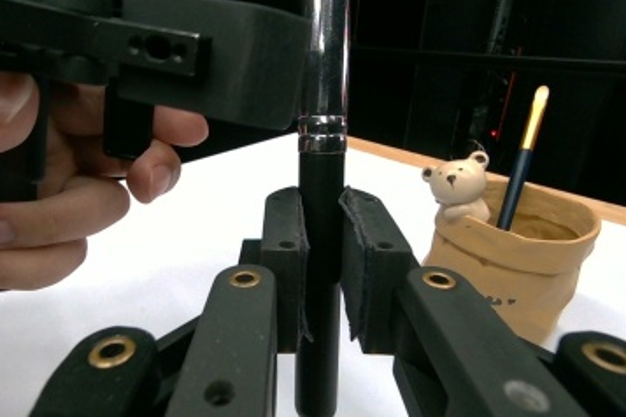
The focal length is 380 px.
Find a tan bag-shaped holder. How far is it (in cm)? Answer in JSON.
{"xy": [521, 263], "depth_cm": 18.6}
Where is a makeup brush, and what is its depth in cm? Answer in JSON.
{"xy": [518, 176], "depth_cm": 22.7}
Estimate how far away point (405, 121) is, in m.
1.465
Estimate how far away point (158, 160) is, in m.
0.147
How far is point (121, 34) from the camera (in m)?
0.083
